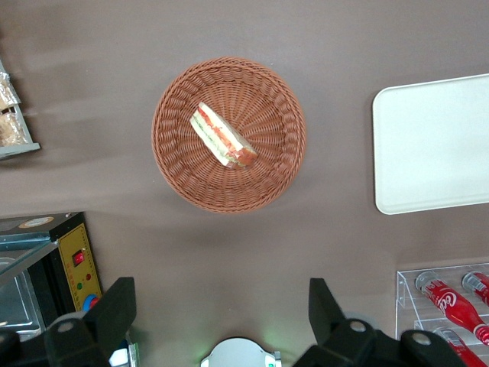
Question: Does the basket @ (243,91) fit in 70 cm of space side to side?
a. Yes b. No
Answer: a

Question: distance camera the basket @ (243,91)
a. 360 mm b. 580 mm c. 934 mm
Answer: b

